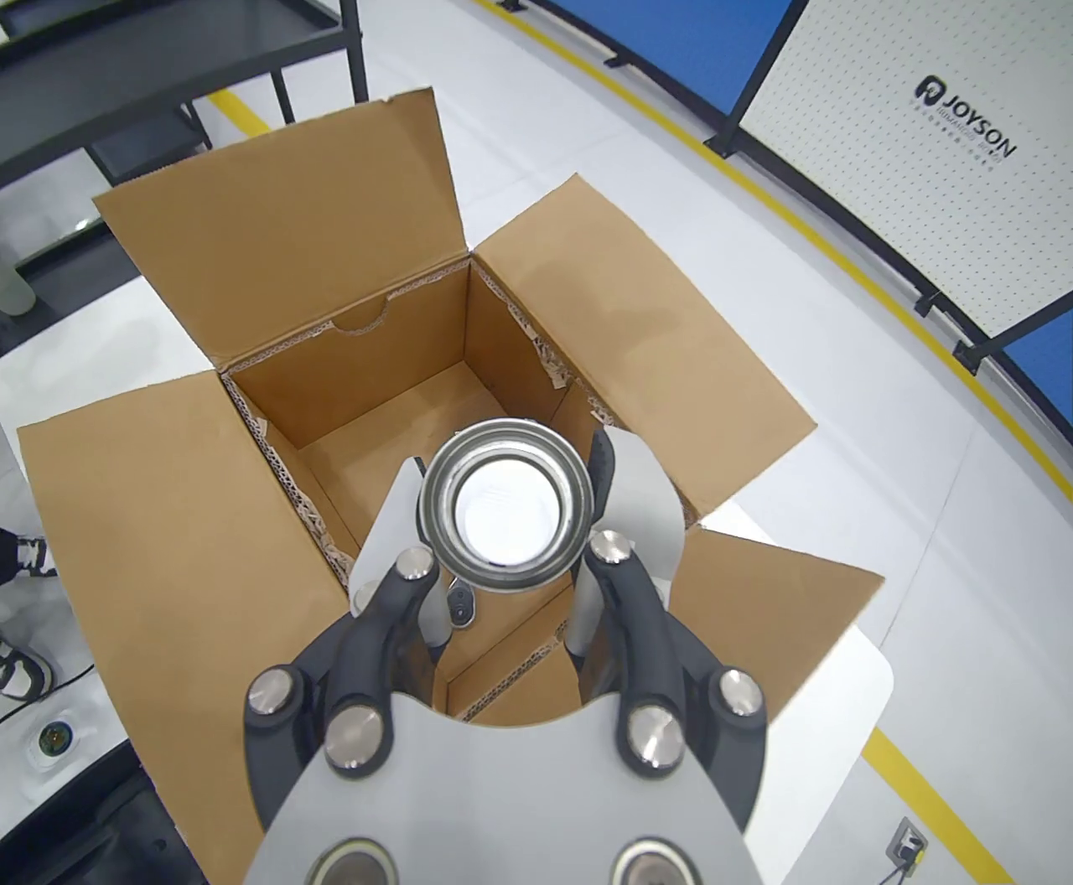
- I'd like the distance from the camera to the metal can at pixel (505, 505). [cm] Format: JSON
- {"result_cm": 9}
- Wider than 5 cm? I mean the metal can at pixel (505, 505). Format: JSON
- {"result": false}
